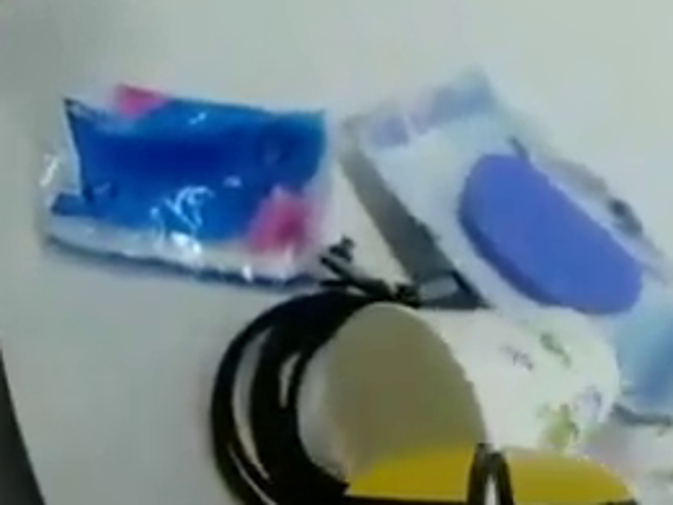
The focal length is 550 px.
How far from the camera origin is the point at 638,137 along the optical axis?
1.108ft

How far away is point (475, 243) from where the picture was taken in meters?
0.257

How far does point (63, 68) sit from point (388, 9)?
0.246 meters

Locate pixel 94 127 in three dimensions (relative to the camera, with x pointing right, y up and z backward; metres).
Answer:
(-0.118, 0.054, -0.237)

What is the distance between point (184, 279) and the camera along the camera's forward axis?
0.241m

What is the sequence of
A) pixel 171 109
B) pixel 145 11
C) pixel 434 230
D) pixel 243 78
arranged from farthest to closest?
1. pixel 145 11
2. pixel 243 78
3. pixel 171 109
4. pixel 434 230

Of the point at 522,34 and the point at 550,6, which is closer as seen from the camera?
the point at 522,34

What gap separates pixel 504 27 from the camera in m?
0.402

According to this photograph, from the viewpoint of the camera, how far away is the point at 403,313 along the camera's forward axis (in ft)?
0.486

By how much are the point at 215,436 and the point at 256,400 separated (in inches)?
0.86

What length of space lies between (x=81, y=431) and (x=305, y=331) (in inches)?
4.10

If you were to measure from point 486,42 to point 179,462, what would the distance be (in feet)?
1.146

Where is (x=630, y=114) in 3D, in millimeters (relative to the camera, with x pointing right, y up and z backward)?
(214, 102, -353)

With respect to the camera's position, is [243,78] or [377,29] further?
[377,29]

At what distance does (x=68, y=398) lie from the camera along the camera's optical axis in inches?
7.99

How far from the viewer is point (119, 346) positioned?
219 millimetres

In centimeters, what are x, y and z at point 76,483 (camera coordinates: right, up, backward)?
(-10.7, -8.9, -18.4)

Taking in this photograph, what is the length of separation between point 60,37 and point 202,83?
0.424ft

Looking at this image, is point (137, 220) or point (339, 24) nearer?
point (137, 220)

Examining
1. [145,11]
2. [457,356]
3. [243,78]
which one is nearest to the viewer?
[457,356]

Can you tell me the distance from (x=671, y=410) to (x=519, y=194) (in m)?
0.138

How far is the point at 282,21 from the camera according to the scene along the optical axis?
0.366 m

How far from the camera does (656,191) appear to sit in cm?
30.6
